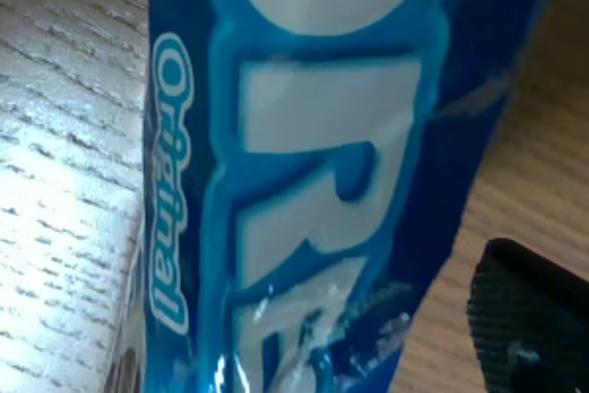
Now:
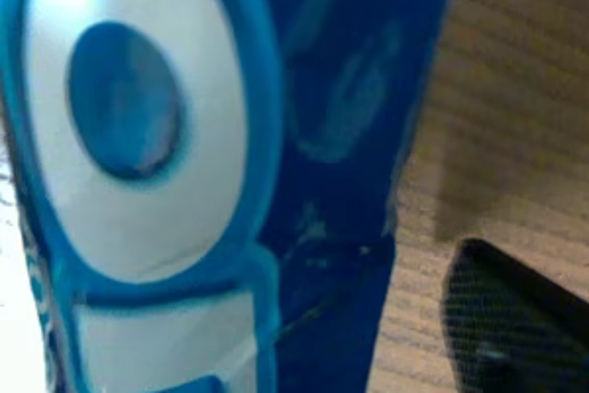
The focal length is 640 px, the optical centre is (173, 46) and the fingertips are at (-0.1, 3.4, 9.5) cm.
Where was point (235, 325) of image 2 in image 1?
[401, 91]
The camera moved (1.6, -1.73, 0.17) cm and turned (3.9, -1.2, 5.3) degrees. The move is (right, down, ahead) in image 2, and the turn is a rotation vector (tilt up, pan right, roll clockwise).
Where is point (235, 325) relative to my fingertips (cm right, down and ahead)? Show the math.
Same point in image 1: (401, 91)
Lens distortion: small
Corrected for the turn = (401, 91) rotated by (-3.9, 1.2, -5.3) degrees = (423, 113)
Shift in y = 113 - 325 = -212 px
Pixels from centre = 113 - 46 = 67 px
Depth = (focal length * move down - pixels from centre * move ahead) / shift = (640 * (-1.73) - 67 * 0.17) / (-212) = (-1107.2 - 11.39) / (-212) = -1118.59 / (-212) = 5.3 cm
Right of the camera = (x - centre x) * depth / focal length = (235 - 173) * 5.3 / 640 = 0.5 cm
Down from the camera = (y - centre y) * depth / focal length = (325 - 46) * 5.3 / 640 = 2.3 cm
From the fingertips = (right, down, depth) - fingertips = (0.5, 2.3, 5.3) - (-0.1, 3.4, 9.5) = (0.6, -1.1, -4.2) cm
Between the fingers? no
